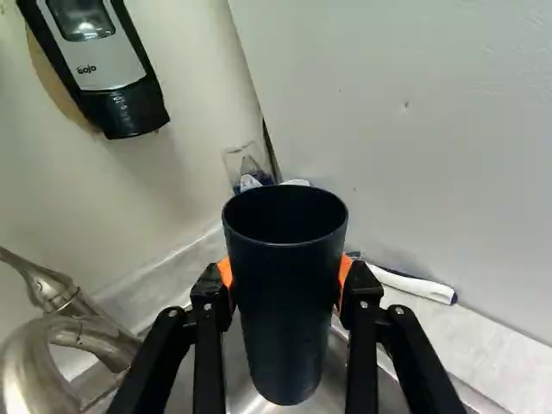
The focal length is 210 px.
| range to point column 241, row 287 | 11.4 cm |
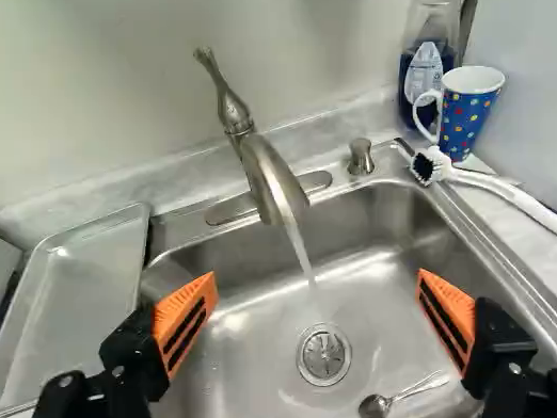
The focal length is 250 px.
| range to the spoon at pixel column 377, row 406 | 40.7 cm |
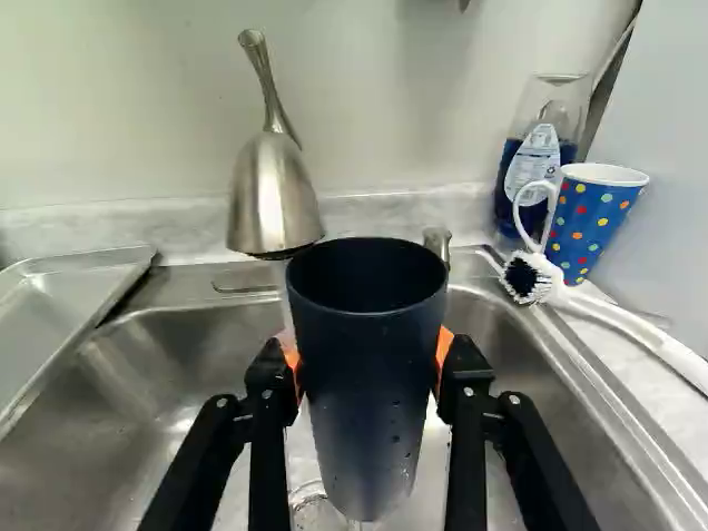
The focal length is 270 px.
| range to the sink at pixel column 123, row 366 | 33.5 cm |
